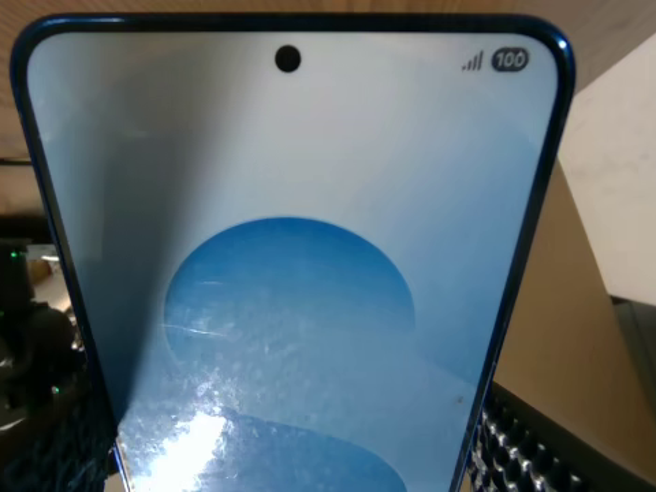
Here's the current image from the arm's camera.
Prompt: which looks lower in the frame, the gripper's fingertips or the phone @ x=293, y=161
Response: the gripper's fingertips

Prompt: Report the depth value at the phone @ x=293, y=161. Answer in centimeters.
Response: 6.5

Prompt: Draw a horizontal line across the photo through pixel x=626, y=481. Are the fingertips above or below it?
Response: above

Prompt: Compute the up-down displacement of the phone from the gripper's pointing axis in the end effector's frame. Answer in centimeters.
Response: up 5.5

